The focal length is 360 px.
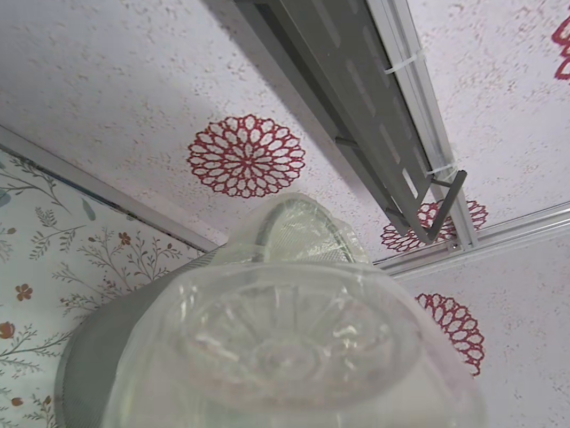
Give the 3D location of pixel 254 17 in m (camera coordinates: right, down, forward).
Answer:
(-0.021, -0.123, 0.258)

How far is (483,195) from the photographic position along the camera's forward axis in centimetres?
63.7

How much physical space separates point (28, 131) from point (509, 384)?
2.786ft

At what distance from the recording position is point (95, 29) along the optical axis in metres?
0.37

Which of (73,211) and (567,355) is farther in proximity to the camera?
(567,355)

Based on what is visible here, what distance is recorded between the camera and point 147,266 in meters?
0.53

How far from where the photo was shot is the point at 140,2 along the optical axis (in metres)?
0.35

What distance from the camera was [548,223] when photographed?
2.247ft

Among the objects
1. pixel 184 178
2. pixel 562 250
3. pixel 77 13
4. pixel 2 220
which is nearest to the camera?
pixel 77 13

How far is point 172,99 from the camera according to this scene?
17.43 inches

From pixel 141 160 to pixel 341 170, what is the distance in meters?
0.29

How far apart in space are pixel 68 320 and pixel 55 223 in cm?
10.8

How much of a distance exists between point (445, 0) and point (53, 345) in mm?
518

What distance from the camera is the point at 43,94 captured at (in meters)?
0.42

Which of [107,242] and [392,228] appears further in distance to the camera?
[392,228]

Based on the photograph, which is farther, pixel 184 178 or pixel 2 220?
pixel 184 178

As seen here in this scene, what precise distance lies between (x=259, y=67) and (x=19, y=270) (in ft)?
1.07

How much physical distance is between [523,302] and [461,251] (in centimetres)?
14.7

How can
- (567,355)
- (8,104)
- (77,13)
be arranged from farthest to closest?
(567,355), (8,104), (77,13)

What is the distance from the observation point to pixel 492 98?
0.46 m

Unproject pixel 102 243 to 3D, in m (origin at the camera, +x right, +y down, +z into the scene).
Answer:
(-0.239, 0.038, 0.476)

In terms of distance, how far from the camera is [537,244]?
2.296ft

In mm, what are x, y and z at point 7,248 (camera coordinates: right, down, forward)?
(-289, 35, 380)
